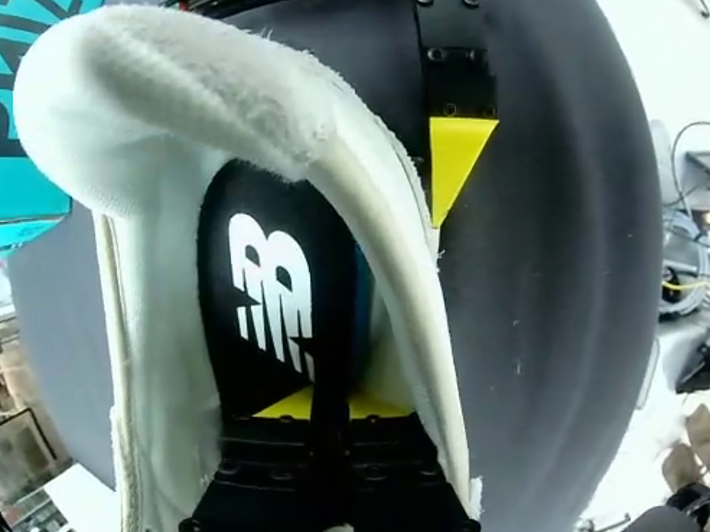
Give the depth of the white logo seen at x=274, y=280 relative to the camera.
8.6 centimeters
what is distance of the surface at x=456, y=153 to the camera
8.0 centimeters
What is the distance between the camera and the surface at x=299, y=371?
9.3 centimeters
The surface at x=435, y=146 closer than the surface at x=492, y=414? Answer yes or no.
yes
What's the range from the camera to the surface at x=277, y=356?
9.2 centimeters
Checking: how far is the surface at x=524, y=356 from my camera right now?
12.0 centimeters
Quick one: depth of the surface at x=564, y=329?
11.4 centimeters
